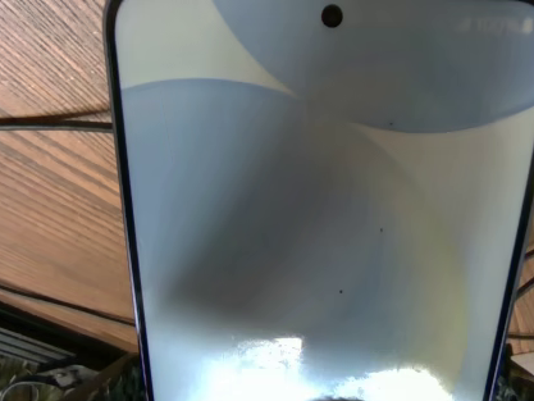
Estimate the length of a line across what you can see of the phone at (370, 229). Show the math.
Real size: about 6.9 cm
Edge pixels: (127, 229), (526, 229)
Size in the image = 526 - 127 = 399 px
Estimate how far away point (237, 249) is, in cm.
7.3
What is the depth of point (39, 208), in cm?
23.7
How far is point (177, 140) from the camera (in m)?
0.067
